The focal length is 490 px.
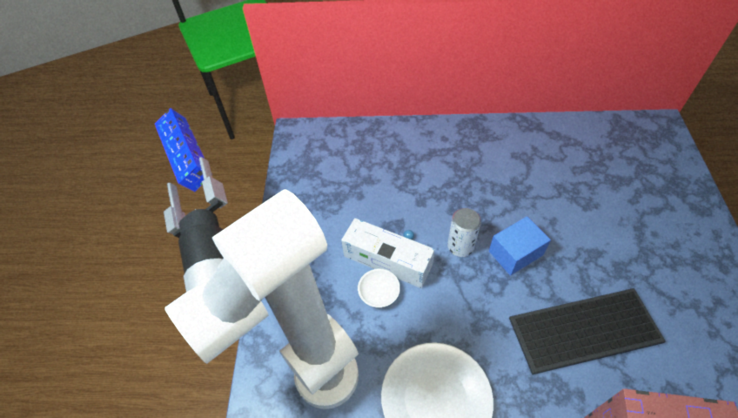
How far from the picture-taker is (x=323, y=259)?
121.3cm

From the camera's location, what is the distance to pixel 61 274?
2.111 meters

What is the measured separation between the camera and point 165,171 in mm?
2430

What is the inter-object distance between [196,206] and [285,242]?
1830 mm

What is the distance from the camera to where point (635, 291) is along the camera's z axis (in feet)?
3.663

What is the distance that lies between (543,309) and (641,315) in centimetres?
21.1

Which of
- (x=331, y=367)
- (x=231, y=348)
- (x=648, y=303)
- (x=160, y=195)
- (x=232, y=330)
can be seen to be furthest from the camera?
(x=160, y=195)

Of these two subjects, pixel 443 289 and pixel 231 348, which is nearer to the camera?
pixel 443 289

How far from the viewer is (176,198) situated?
2.904 ft

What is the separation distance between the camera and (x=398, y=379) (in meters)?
1.026

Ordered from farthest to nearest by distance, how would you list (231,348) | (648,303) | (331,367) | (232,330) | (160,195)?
(160,195) > (231,348) > (648,303) > (331,367) > (232,330)

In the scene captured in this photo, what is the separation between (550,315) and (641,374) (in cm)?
20.9

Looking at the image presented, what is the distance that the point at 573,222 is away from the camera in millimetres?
1247

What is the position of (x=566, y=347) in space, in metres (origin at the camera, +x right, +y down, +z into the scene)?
(0.423, 0.295, 1.046)

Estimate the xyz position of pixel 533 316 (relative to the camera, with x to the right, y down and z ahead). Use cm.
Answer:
(36.5, 23.9, 108.8)

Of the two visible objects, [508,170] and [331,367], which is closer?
[331,367]

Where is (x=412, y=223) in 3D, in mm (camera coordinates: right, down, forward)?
(111, 37, 1265)

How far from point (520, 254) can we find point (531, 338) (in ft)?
0.606

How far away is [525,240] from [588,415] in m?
0.383

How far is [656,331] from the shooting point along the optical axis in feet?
3.470

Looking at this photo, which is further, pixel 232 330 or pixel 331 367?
pixel 331 367

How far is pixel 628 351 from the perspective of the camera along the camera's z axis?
104.7cm

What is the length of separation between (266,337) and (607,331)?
29.53 inches
